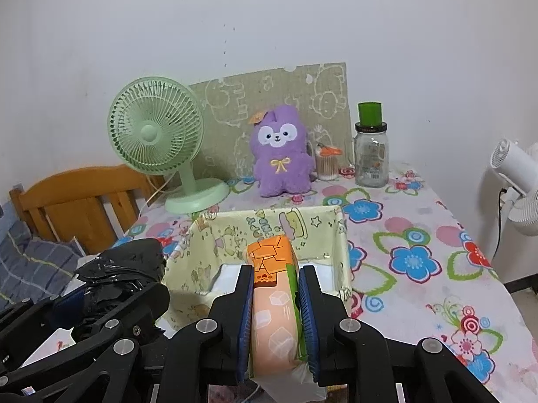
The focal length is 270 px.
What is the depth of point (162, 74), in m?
0.629
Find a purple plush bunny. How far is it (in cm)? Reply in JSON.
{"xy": [284, 165], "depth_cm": 58.6}
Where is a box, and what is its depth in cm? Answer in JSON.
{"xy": [218, 238], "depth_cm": 37.8}
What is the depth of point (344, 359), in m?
0.065
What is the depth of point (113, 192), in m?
0.777
